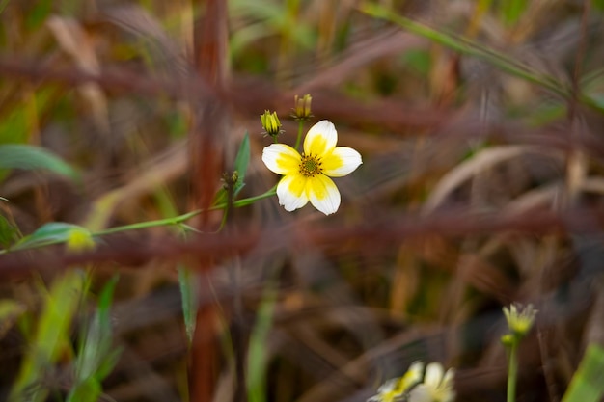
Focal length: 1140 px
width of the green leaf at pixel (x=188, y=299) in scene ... 0.005 m
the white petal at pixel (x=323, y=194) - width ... 0.011 m
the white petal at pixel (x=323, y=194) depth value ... 0.413 m
